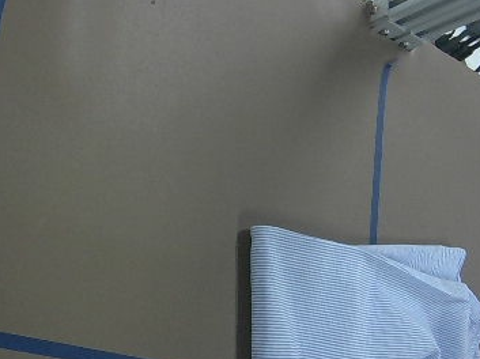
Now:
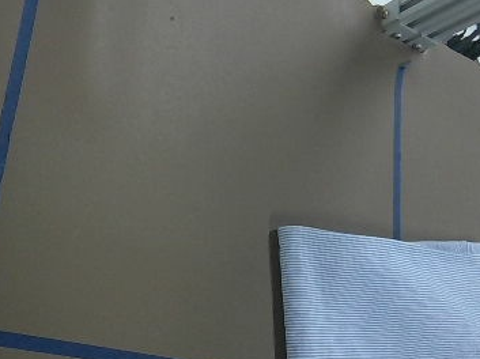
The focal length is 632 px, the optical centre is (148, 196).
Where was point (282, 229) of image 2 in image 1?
[253, 228]
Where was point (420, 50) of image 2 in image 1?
[408, 49]
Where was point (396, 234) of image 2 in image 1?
[372, 236]
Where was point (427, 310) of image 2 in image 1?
[399, 315]
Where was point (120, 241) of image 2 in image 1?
[86, 234]
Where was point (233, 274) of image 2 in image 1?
[202, 271]
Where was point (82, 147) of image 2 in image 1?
[50, 133]
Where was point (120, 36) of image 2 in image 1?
[97, 18]
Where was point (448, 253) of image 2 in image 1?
[423, 258]
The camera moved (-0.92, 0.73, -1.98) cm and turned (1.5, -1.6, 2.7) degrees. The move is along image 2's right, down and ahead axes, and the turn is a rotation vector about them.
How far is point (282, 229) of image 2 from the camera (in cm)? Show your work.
Same point in image 1: (253, 228)
Lens distortion: small
With the camera's turn undone = (253, 228) rotated by (-1.5, 1.6, -2.7) degrees = (273, 239)
Parallax in y = 239 − 229 = 10 px
Pixels from centre = 239 − 196 = 43 px
Depth = (focal length × move down − pixels from centre × move ahead) ÷ parallax = (632 × 0.73 − 43 × (-1.98)) ÷ 10 = (461.36 − (-85.14)) ÷ 10 = 546.5 ÷ 10 = 54.6 cm
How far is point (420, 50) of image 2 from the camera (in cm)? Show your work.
Same point in image 1: (408, 49)
Lens distortion: small
With the camera's turn undone = (408, 49) rotated by (-1.5, 1.6, -2.7) degrees = (420, 52)
Parallax in y = 52 − 50 = 2 px, too small to triangulate
Estimated depth ≈ 69.6 cm
